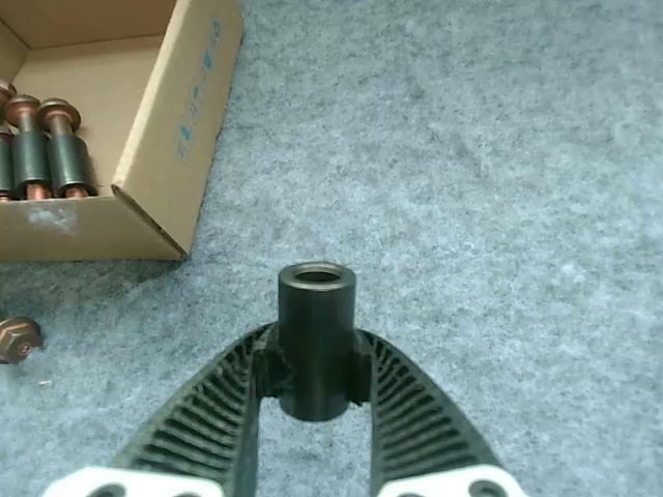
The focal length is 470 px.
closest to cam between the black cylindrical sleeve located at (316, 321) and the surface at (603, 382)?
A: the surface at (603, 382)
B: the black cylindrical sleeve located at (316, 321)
B
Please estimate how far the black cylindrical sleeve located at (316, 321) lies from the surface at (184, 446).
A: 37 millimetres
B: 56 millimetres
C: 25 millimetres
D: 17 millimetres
A
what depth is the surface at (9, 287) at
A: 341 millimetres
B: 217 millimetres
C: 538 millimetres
B
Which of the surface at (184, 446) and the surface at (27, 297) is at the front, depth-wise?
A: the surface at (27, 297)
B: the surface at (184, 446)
B
